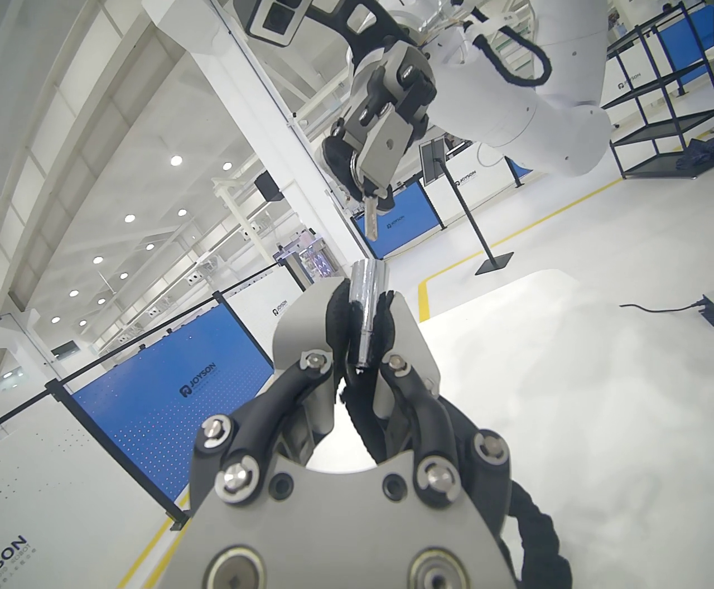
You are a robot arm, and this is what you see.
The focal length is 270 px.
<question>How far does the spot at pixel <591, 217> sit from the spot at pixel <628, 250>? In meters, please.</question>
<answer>0.78</answer>
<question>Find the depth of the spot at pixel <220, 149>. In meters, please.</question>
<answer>4.97</answer>
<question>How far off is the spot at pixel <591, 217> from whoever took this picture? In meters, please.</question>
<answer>2.05</answer>
